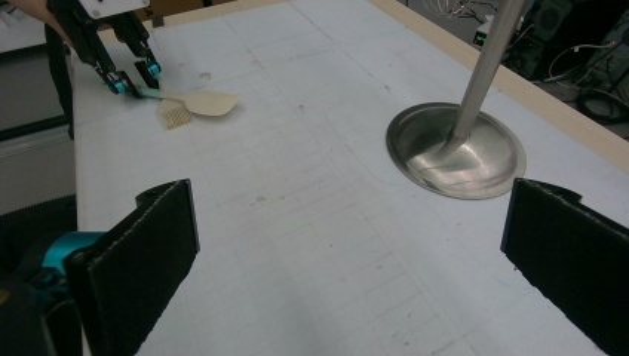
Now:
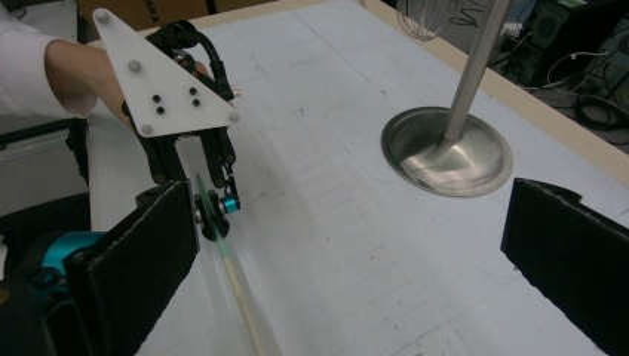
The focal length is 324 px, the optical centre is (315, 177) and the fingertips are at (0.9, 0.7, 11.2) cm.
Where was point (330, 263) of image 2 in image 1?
[334, 272]
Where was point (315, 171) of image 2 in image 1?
[316, 172]
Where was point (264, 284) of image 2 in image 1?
[265, 296]
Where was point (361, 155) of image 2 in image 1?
[365, 154]
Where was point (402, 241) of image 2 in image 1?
[411, 247]
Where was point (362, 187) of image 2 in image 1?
[367, 189]
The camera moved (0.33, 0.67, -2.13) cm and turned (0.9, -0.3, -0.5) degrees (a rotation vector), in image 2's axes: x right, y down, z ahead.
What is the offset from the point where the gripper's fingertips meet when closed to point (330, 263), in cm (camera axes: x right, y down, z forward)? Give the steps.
In image 1: (334, 272)
Lens distortion: small
Corrected for the turn = (334, 272) rotated by (-0.9, 0.3, 0.5) degrees = (335, 278)
Shift in y = 278 - 263 = 15 px
Pixels from centre = 278 - 177 = 101 px
Depth = (focal length × move down - pixels from centre × move ahead) / shift = (324 × 0.67 - 101 × (-2.13)) / 15 = (217.08 - (-215.13)) / 15 = 432.21 / 15 = 28.8 cm
Right of the camera = (x - centre x) × depth / focal length = (330 - 315) × 28.8 / 324 = 1.3 cm
Down from the camera = (y - centre y) × depth / focal length = (263 - 177) × 28.8 / 324 = 7.6 cm
Offset = (right, down, depth) - fingertips = (1.3, 7.6, 28.8) - (0.9, 0.7, 11.2) = (0.4, 6.9, 17.6) cm
Would closing now pinch that exact spot? no
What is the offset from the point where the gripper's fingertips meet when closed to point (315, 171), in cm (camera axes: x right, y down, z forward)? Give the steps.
In image 1: (316, 172)
Lens distortion: small
Corrected for the turn = (316, 172) rotated by (-0.9, 0.3, 0.5) degrees = (318, 177)
Shift in y = 177 - 171 = 6 px, too small to triangulate
Depth by eye ≈ 35.6 cm
Right of the camera = (x - centre x) × depth / focal length = (315 - 315) × 35.6 / 324 = 0.0 cm
Down from the camera = (y - centre y) × depth / focal length = (171 - 177) × 35.6 / 324 = -0.7 cm
Offset = (right, down, depth) - fingertips = (0.0, -0.7, 35.6) - (0.9, 0.7, 11.2) = (-0.9, -1.4, 24.4) cm
Would closing now pinch that exact spot? no
